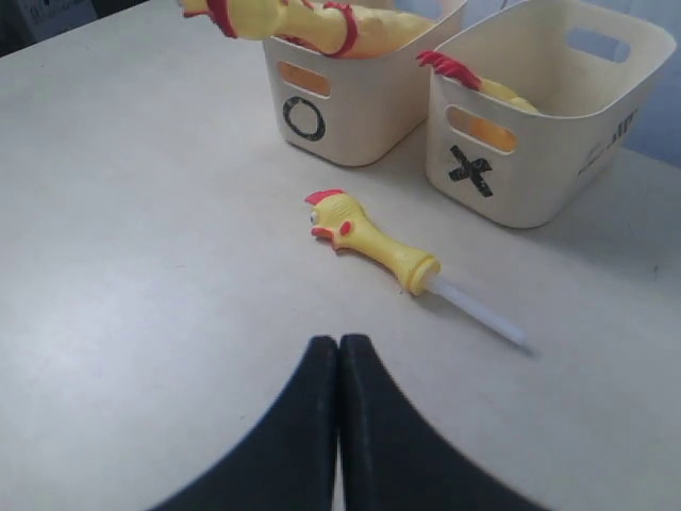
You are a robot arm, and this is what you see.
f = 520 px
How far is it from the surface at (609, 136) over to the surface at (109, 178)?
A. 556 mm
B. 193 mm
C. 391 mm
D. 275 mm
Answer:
A. 556 mm
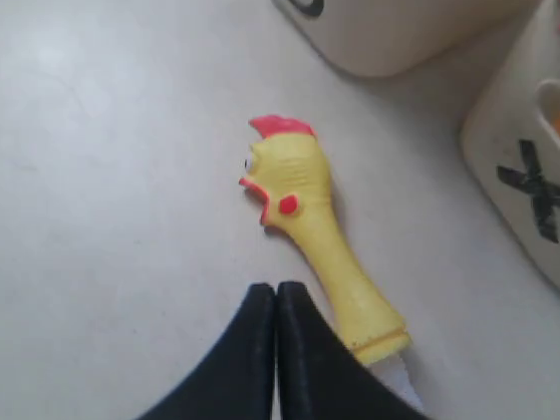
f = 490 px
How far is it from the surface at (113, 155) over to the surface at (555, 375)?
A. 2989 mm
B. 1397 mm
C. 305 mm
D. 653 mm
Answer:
C. 305 mm
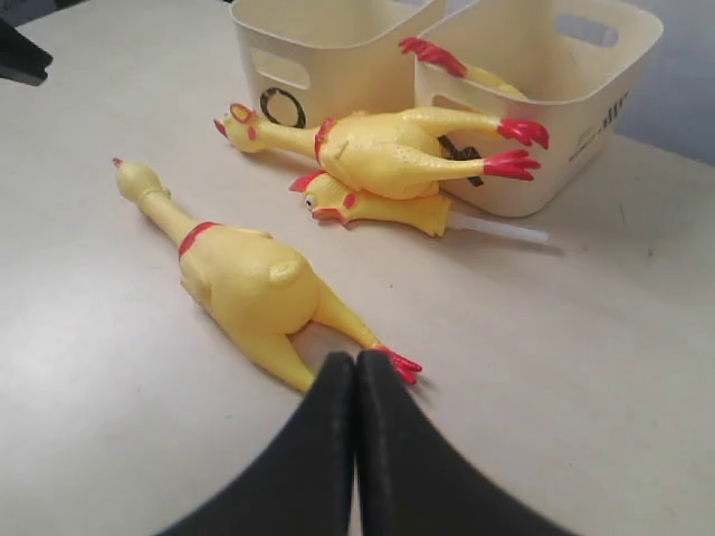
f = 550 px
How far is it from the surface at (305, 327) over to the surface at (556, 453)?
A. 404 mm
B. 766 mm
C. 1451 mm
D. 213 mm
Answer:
D. 213 mm
